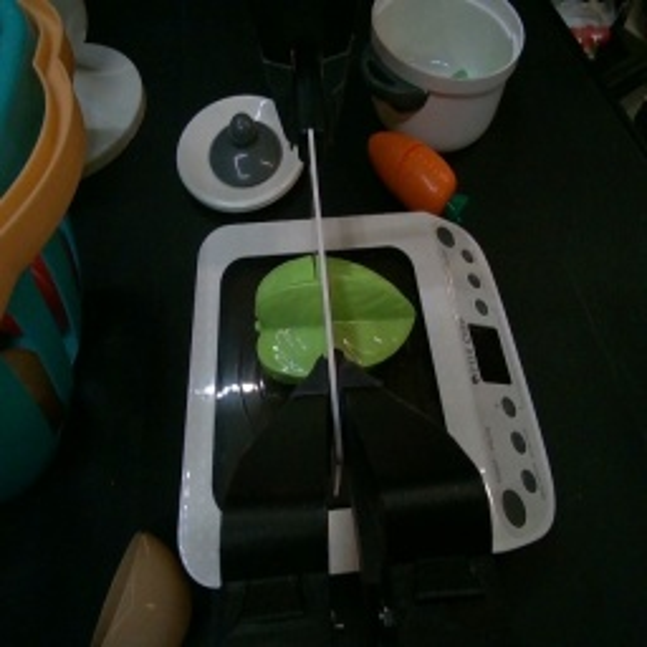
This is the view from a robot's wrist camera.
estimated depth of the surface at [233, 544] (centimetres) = 7.1
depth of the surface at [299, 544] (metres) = 0.071
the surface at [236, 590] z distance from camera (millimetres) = 70
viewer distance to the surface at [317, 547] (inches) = 2.8
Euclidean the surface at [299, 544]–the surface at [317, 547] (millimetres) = 3
